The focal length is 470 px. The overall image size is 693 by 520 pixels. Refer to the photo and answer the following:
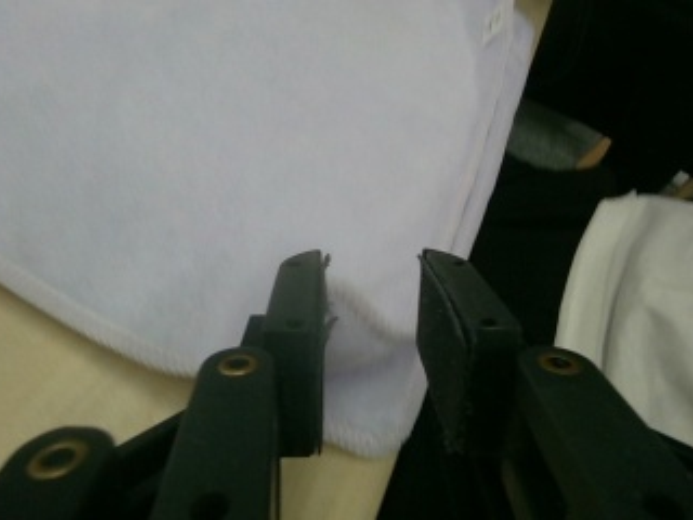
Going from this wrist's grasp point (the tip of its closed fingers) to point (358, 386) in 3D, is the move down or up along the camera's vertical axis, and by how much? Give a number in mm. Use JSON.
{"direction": "down", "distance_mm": 36}

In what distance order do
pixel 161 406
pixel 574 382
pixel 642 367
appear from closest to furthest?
pixel 574 382, pixel 161 406, pixel 642 367

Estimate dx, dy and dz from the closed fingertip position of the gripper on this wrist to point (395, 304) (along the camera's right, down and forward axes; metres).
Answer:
(0.013, 0.009, 0.057)

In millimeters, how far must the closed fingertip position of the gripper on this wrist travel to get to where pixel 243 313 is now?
61

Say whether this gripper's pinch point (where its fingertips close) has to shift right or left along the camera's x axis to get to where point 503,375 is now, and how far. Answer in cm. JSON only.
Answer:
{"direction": "right", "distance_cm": 2.0}

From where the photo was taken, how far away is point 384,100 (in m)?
0.246

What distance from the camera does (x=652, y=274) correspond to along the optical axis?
26.4 centimetres

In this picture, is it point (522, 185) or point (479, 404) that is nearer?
point (479, 404)

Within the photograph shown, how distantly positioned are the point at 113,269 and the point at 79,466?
0.400 feet

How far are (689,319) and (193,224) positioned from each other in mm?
234

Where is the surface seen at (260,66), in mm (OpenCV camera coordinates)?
(-44, -98, 237)

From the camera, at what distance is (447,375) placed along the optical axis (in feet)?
0.280

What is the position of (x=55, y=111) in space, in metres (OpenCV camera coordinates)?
(-0.121, -0.062, 0.189)

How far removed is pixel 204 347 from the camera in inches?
5.96

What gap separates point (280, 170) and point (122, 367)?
0.102 m

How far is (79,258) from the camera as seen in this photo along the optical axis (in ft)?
0.521

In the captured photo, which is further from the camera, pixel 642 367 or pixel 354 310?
pixel 642 367

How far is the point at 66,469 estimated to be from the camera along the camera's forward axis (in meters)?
0.051

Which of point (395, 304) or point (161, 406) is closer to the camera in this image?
point (161, 406)

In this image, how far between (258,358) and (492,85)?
0.870 feet

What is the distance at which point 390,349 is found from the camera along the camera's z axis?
0.164 meters

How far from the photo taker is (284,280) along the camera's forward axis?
9.2cm

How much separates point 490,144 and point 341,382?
0.162 m

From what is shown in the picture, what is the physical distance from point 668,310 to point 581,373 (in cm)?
21.0

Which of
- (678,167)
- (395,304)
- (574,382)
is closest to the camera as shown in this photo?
(574,382)

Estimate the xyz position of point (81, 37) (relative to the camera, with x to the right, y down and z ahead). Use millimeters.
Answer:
(-125, -104, 214)

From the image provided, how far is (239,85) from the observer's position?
226 mm
